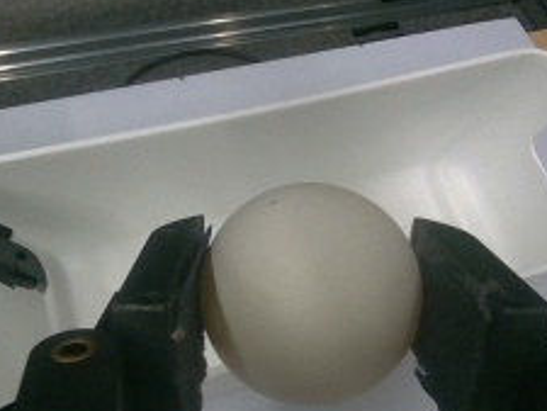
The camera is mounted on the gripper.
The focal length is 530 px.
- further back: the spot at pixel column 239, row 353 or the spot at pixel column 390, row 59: spot at pixel column 390, row 59
